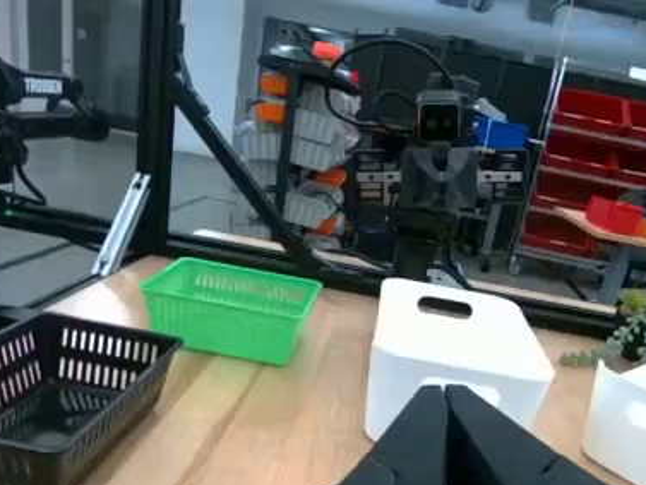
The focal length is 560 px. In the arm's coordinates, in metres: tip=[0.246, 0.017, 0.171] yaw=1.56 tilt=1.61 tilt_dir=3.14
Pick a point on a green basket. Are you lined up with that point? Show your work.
Green basket: pixel (235, 309)
Going straight down, the gripper lands: below the picture
Offset right in the picture ≈ -0.125 m
Offset up in the picture ≈ 0.359 m
Picture right, in the arm's axes = (cos(yaw), sin(yaw)) = (cos(1.56), sin(1.56)) = (0.011, 1.000)
Picture up, in the arm's axes = (-sin(yaw), cos(yaw)) = (-1.000, 0.011)
Move = offset right * picture right + offset up * picture up = -0.125 * (0.011, 1.000) + 0.359 * (-1.000, 0.011) = (-0.360, -0.121) m
Goal = tip + move = (0.246, 0.017) + (-0.360, -0.121) = (-0.114, -0.104) m
Distance to move = sqrt((-0.360)^2 + (-0.121)^2) = 0.380 m
Lined up (within 0.02 m)? 0.380 >= 0.02, so no
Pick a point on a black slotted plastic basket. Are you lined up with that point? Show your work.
Black slotted plastic basket: pixel (26, 393)
Going straight down, the gripper lands: below the picture
Offset right in the picture ≈ -0.239 m
Offset up in the picture ≈ 0.247 m
Picture right, in the arm's axes = (cos(yaw), sin(yaw)) = (cos(1.56), sin(1.56)) = (0.011, 1.000)
Picture up, in the arm's axes = (-sin(yaw), cos(yaw)) = (-1.000, 0.011)
Move = offset right * picture right + offset up * picture up = -0.239 * (0.011, 1.000) + 0.247 * (-1.000, 0.011) = (-0.250, -0.236) m
Goal = tip + move = (0.246, 0.017) + (-0.250, -0.236) = (-0.004, -0.219) m
Distance to move = sqrt((-0.250)^2 + (-0.236)^2) = 0.344 m
Lined up (within 0.02 m)? 0.344 >= 0.02, so no
